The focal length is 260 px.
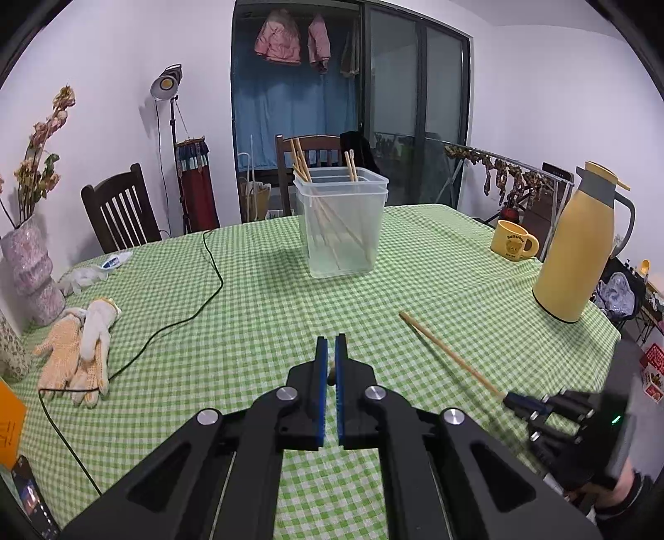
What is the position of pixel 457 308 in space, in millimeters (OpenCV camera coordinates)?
(216, 48, 385)

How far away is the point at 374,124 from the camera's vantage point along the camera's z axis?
6.385ft

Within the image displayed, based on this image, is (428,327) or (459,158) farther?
(459,158)

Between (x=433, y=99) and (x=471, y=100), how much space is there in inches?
19.92

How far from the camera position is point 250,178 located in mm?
2798

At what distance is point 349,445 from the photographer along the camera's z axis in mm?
69

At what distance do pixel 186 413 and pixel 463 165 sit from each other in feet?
9.816

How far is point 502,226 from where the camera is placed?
0.521 meters

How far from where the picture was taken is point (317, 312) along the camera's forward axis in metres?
0.383

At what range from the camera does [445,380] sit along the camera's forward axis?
27.5cm

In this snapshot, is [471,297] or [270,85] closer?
[471,297]

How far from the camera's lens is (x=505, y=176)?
1.457 metres

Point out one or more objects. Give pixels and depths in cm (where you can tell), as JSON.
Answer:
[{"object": "black cable", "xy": [183, 321]}, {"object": "yellow thermos", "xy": [579, 246]}, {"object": "clear plastic container", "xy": [342, 227]}, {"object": "vase", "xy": [34, 270]}, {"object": "phone", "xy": [30, 498]}, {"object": "green checked tablecloth", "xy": [249, 298], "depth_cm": 40.7}]

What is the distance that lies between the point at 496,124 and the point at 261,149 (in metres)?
2.788

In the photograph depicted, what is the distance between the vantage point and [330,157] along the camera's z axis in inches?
44.58

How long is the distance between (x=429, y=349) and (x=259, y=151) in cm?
314.2

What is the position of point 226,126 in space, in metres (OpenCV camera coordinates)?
(-0.734, -1.109, 1.499)

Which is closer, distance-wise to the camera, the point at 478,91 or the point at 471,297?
the point at 471,297
